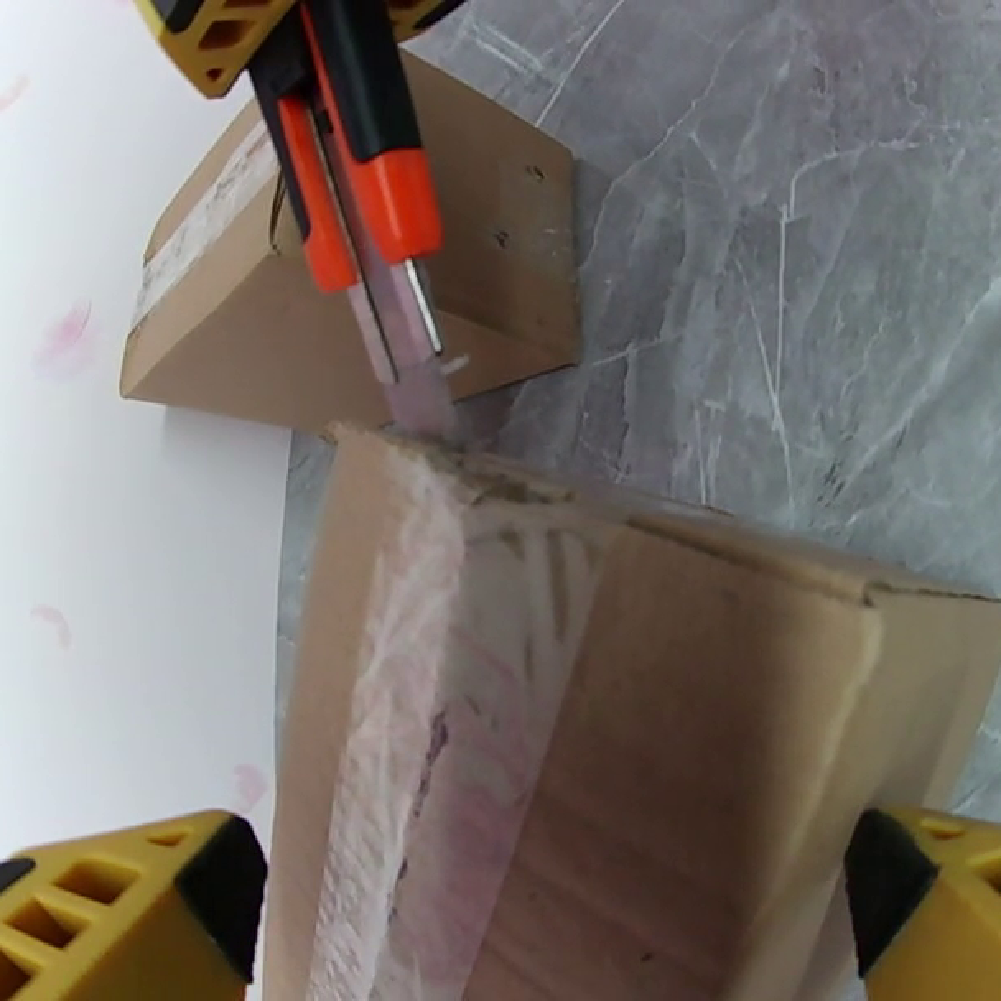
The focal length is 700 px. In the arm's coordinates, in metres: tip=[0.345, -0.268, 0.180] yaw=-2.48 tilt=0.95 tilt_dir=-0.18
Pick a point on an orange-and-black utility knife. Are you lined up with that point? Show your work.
Orange-and-black utility knife: pixel (363, 183)
Spot straight below the gripper: (894, 716)
Error right in the image ≈ -0.027 m
Error up in the image ≈ 0.107 m
Image right, in the arm's axes = (cos(yaw), sin(yaw)) = (cos(-2.48), sin(-2.48)) = (-0.789, -0.614)
Image up, in the arm's axes = (-sin(yaw), cos(yaw)) = (0.614, -0.789)
Move = error right × image right + error up × image up = -0.027 × (-0.789, -0.614) + 0.107 × (0.614, -0.789) = (0.087, -0.068) m
New position = tip + move = (0.345, -0.268) + (0.087, -0.068) = (0.432, -0.336) m
Length of the move = √(0.087² + (-0.068)²) = 0.110 m
Lined up (within 0.02 m)? 0.110 ≥ 0.02, so no
